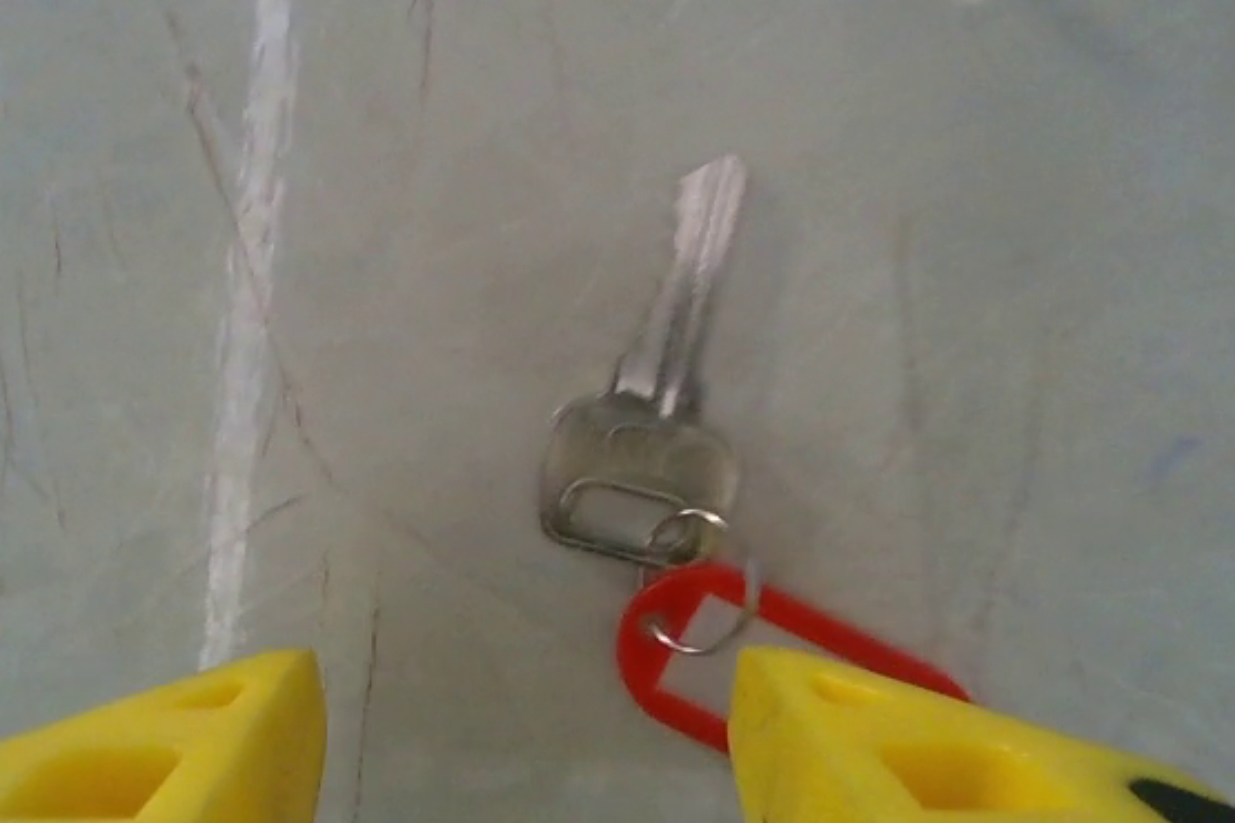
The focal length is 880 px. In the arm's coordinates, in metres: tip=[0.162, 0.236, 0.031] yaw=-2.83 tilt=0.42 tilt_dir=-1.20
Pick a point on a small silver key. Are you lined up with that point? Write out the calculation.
Small silver key: at (653, 432)
Spot straight below the gripper: (530, 627)
Offset right in the image ≈ 0.016 m
Offset up in the image ≈ 0.025 m
Image right, in the arm's axes = (cos(yaw), sin(yaw)) = (cos(-2.83), sin(-2.83)) = (-0.952, -0.307)
Image up, in the arm's axes = (-sin(yaw), cos(yaw)) = (0.307, -0.952)
Move = offset right × image right + offset up × image up = 0.016 × (-0.952, -0.307) + 0.025 × (0.307, -0.952) = (-0.008, -0.029) m
Target = tip + move = (0.162, 0.236) + (-0.008, -0.029) = (0.154, 0.207) m
Length of the move = √((-0.008)² + (-0.029)²) = 0.030 m
Lined up (within 0.02 m)? 0.030 ≥ 0.02, so no
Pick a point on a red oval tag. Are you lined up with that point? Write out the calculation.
Red oval tag: at (697, 672)
Spot straight below the gripper: (530, 627)
Offset right in the image ≈ 0.021 m
Offset up in the image ≈ -0.006 m
Image right, in the arm's axes = (cos(yaw), sin(yaw)) = (cos(-2.83), sin(-2.83)) = (-0.952, -0.307)
Image up, in the arm's axes = (-sin(yaw), cos(yaw)) = (0.307, -0.952)
Move = offset right × image right + offset up × image up = 0.021 × (-0.952, -0.307) + (-0.006) × (0.307, -0.952) = (-0.022, -0.001) m
Target = tip + move = (0.162, 0.236) + (-0.022, -0.001) = (0.140, 0.235) m
Length of the move = √((-0.022)² + (-0.001)²) = 0.022 m
Lined up (within 0.02 m)? 0.022 ≥ 0.02, so no
